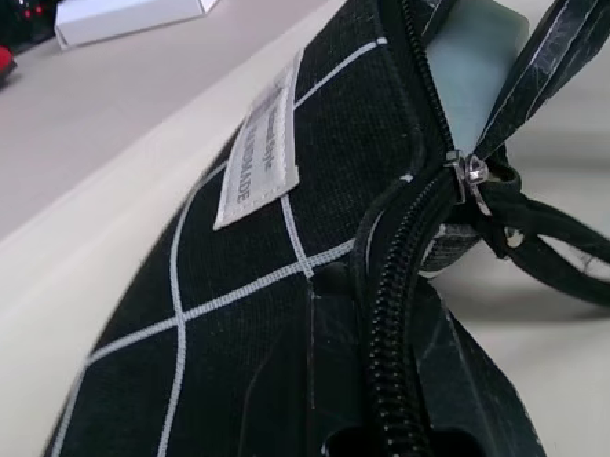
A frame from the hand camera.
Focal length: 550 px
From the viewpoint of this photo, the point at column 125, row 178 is twenty-eight centimetres away.
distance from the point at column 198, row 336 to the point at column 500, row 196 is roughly seven centimetres
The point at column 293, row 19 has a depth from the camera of forty-five centimetres.
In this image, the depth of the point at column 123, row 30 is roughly fifty-seven centimetres.
